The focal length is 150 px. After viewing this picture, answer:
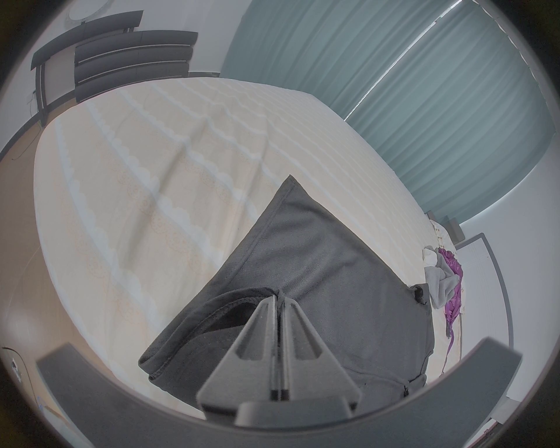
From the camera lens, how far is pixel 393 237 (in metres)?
0.369

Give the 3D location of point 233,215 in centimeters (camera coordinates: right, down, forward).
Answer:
(-5.2, -0.9, 17.1)

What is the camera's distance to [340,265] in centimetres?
21.1

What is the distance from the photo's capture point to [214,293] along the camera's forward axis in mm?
121

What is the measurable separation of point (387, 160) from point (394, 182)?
0.679 meters

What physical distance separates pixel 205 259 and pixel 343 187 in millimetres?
332

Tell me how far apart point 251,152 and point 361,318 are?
320 mm

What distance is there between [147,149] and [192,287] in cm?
18.7

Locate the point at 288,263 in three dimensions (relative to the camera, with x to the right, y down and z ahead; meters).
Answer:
(0.011, 0.046, 0.172)

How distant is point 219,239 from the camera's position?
150mm

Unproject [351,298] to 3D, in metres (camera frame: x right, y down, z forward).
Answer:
(0.106, 0.108, 0.195)

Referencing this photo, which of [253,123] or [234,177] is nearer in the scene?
[234,177]

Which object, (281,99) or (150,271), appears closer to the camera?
(150,271)

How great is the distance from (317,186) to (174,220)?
246 mm

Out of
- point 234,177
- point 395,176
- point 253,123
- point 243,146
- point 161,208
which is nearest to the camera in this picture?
point 161,208

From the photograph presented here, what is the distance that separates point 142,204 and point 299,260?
18.7cm

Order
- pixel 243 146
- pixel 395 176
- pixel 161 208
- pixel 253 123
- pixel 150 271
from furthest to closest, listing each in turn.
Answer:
pixel 395 176 > pixel 253 123 > pixel 243 146 > pixel 161 208 > pixel 150 271

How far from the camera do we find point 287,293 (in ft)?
0.497

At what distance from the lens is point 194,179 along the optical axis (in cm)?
16.6

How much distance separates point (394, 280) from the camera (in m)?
0.275

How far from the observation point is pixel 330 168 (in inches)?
13.99

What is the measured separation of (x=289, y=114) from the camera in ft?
1.412

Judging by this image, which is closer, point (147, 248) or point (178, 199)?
point (147, 248)
